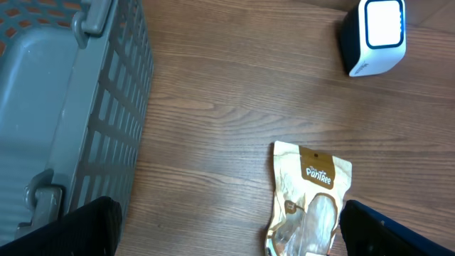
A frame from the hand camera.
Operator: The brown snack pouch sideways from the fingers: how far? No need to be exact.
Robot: That's 0.14 meters to the right.
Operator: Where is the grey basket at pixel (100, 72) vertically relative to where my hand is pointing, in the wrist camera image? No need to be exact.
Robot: The grey basket is 0.04 meters up.
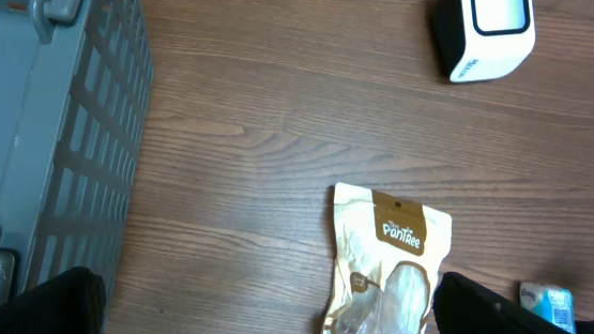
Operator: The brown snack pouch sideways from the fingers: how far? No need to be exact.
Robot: That's 0.14 meters to the right.
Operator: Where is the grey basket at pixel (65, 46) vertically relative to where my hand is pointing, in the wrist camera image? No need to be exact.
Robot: The grey basket is 0.05 meters up.
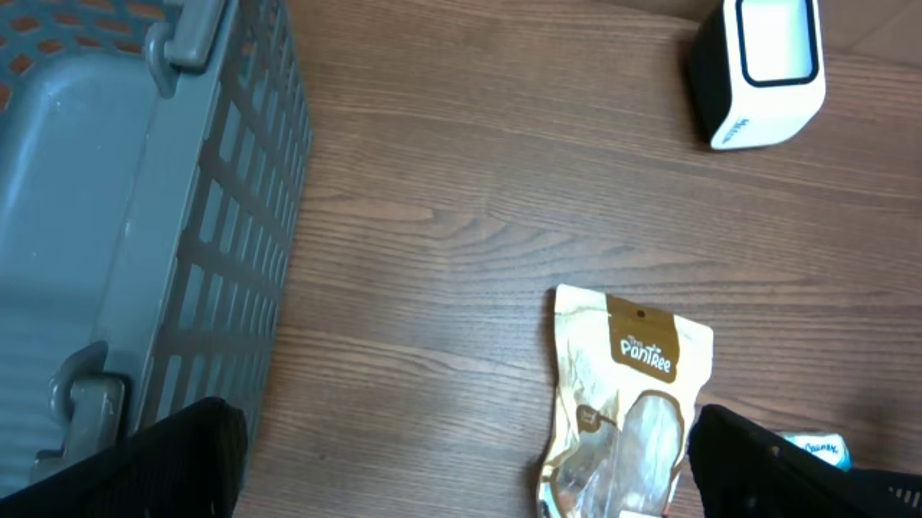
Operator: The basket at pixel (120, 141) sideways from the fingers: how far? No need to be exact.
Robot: That's 0.29 meters to the left.
